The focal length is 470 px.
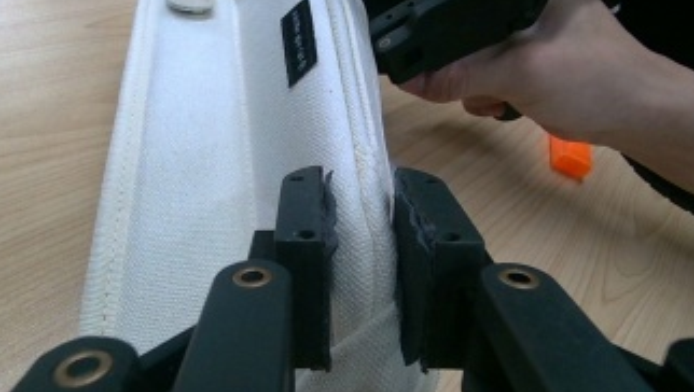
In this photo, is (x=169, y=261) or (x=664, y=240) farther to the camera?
(x=664, y=240)

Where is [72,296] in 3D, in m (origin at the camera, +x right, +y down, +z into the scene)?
(-0.095, 0.035, 0.156)

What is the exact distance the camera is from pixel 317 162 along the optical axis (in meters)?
0.136

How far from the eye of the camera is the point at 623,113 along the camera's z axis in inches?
9.11

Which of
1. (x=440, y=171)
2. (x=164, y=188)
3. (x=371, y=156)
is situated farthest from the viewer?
(x=440, y=171)

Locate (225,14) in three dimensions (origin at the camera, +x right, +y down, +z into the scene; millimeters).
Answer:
(-64, -95, 246)

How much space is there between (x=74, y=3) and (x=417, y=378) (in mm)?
268

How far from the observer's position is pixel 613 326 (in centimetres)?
23.5

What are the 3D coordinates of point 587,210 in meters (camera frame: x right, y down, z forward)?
(0.147, 0.009, 0.291)

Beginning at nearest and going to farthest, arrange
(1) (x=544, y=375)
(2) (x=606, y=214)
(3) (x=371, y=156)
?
(1) (x=544, y=375)
(3) (x=371, y=156)
(2) (x=606, y=214)

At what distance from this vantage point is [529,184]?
288 mm

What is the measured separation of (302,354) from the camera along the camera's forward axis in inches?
3.39

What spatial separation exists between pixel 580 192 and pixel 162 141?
0.821 ft

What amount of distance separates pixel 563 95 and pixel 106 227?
0.685 feet

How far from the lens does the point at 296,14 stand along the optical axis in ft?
0.602

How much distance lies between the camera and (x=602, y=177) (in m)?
0.321

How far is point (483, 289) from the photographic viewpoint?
7.4 centimetres

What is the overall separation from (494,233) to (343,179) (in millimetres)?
154

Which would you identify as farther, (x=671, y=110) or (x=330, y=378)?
(x=671, y=110)

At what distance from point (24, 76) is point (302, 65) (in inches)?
5.50

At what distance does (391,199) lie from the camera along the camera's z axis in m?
0.117

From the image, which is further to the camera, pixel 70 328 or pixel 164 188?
pixel 164 188

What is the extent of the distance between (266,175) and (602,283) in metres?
0.191
